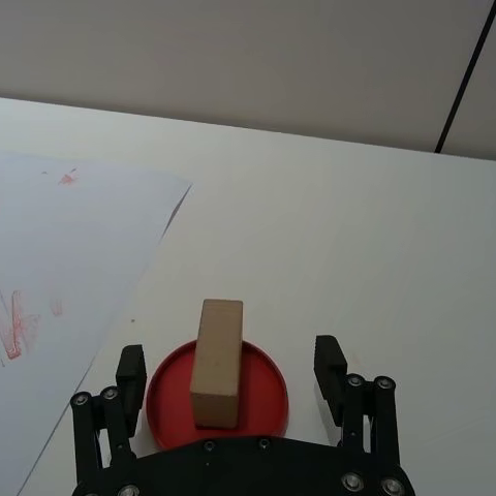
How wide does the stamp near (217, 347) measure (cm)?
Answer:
1.8 cm
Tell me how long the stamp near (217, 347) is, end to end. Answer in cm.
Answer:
5.3 cm
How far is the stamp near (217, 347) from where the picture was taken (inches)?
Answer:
6.5 in
